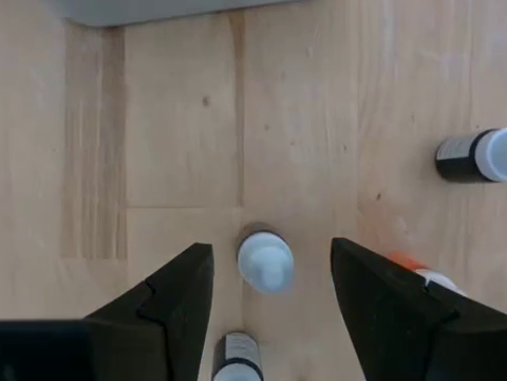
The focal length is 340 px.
Q: in the gripper's own frame, how should the end effector translate to align with the white cap @ (265, 255) (millimeters)?
left 1, down 8
What's the along-axis gap between the gripper tips and the bottle @ (503, 155) (millimeters)? Digits only.
6
Teleop check: in the wrist view, should I jog up or down to line up with the bottle @ (503, 155), and how far (millimeters)?
up 30
Quick one: is the bottle @ (503, 155) leftward of the tool tip?
nope
